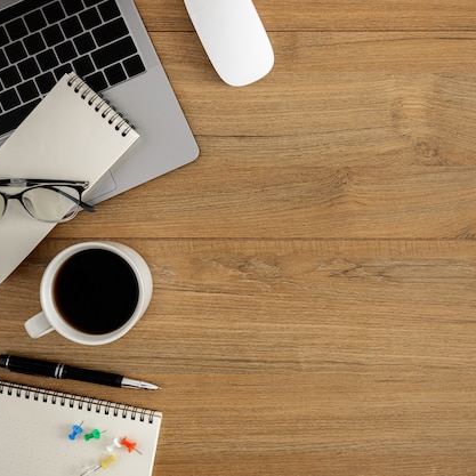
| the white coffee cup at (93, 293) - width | 3.4 inches |
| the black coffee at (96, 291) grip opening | 2.8 inches |
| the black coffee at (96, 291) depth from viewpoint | 36.8 inches |
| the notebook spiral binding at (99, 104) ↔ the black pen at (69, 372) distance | 9.2 inches |
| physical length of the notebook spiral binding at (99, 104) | 2.6 inches |
